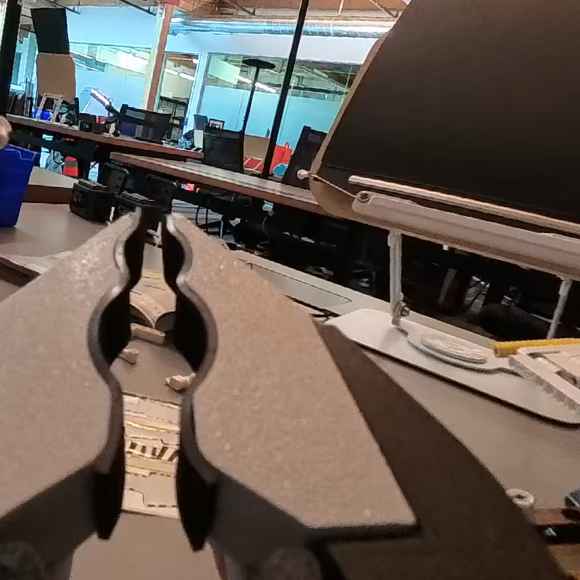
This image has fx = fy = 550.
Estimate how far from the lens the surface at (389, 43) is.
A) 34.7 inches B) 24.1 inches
B) 24.1 inches
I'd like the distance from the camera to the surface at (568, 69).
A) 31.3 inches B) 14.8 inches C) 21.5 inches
C) 21.5 inches
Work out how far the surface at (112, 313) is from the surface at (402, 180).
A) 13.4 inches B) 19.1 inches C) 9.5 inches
B) 19.1 inches
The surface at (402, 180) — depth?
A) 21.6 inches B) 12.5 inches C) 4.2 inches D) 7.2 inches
A) 21.6 inches
